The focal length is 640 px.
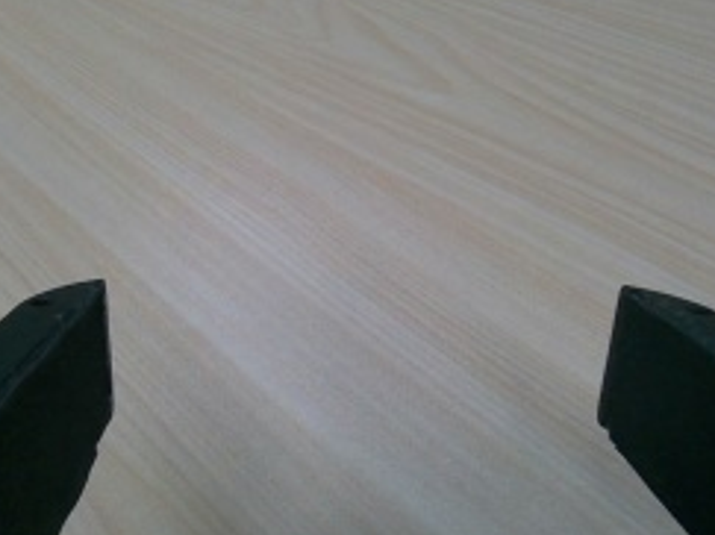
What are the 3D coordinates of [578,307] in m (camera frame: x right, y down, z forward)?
(0.058, 0.010, 0.175)

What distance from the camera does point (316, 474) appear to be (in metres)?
0.141

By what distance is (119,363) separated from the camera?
6.15 inches

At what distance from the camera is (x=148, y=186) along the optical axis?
0.197 m

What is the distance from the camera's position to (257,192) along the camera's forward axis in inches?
7.78

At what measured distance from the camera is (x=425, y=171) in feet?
0.678

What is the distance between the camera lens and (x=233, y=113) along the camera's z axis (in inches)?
8.76

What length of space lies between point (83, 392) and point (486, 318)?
0.366 ft

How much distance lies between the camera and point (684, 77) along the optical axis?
247 millimetres

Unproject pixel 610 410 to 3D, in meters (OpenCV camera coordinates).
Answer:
(0.037, 0.021, 0.097)

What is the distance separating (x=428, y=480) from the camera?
142mm

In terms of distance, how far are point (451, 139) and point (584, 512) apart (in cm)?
12.3

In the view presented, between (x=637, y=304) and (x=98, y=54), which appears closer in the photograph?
(x=637, y=304)

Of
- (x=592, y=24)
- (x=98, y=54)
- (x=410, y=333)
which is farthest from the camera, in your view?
(x=592, y=24)

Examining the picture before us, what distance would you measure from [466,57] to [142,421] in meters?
0.181

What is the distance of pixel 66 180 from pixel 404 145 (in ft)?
0.364

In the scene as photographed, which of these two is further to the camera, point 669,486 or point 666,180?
point 666,180

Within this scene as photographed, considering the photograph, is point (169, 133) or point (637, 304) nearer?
point (637, 304)

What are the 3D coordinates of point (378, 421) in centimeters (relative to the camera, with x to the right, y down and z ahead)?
(0.5, 3.6, 15.0)

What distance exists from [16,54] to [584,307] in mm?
228

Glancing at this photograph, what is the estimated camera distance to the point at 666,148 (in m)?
0.220

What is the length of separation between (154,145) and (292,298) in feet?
0.265

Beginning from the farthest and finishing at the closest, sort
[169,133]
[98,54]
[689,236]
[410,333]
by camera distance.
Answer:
[98,54] → [169,133] → [689,236] → [410,333]
